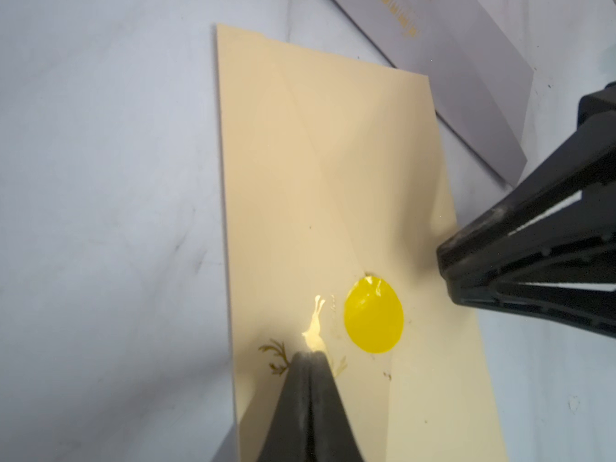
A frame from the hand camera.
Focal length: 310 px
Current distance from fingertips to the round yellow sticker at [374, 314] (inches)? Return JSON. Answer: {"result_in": 1.3}
